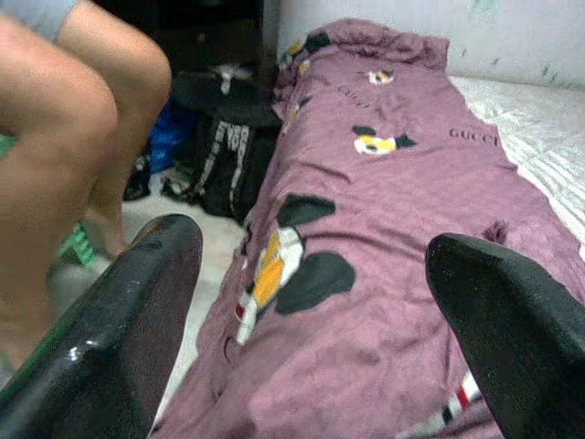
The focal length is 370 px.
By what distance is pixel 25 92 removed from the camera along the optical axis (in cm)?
43.7

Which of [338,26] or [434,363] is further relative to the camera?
[338,26]

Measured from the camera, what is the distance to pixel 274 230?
0.56 metres

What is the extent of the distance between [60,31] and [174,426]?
687 mm

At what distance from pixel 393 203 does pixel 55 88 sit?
0.47 m

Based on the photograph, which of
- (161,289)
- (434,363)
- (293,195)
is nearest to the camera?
(161,289)

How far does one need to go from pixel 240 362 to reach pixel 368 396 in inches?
6.15

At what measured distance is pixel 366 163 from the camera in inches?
26.04

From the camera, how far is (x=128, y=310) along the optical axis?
6.1 centimetres

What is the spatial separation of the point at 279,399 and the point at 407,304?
16.3 centimetres

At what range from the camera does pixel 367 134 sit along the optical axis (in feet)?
2.55

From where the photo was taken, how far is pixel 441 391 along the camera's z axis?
10.72 inches

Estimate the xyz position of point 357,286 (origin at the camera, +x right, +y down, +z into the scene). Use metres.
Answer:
(0.068, 0.073, 0.395)

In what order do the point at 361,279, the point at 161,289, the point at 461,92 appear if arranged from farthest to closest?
the point at 461,92 → the point at 361,279 → the point at 161,289

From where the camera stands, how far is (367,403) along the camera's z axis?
276 mm

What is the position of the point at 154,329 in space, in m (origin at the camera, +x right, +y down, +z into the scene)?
(-0.026, 0.021, 0.069)

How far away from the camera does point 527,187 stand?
63.7 cm

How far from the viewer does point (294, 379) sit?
0.29 m

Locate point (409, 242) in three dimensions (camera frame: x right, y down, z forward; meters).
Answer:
(0.146, 0.031, 0.466)

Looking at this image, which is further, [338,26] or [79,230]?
[338,26]

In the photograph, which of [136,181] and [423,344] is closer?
[423,344]

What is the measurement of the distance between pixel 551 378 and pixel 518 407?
12 millimetres

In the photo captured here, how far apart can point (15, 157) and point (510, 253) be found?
55.9cm
